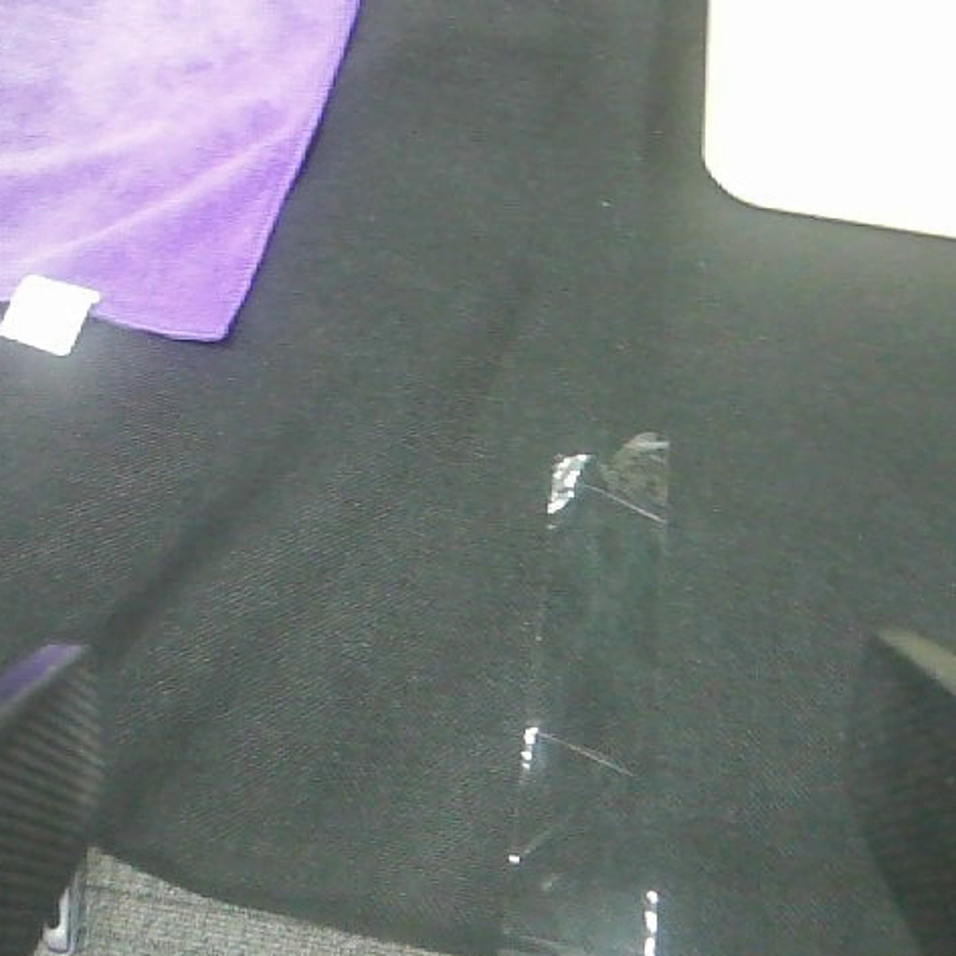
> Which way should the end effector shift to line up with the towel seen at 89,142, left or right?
left
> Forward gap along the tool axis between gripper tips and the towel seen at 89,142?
Something like 38.4 centimeters.
